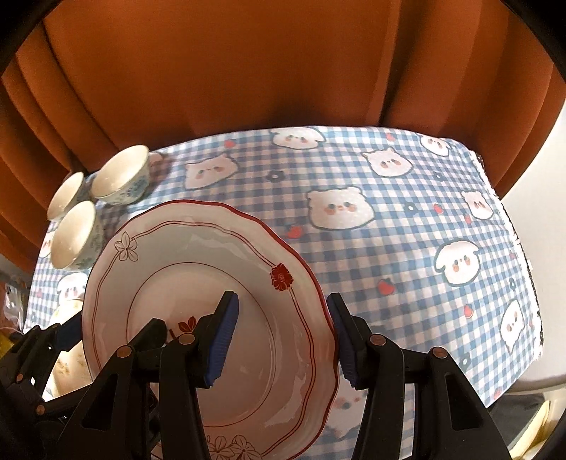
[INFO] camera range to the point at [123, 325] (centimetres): 12.3
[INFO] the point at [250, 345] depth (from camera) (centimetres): 11.8
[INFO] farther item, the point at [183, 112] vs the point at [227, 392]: point at [183, 112]
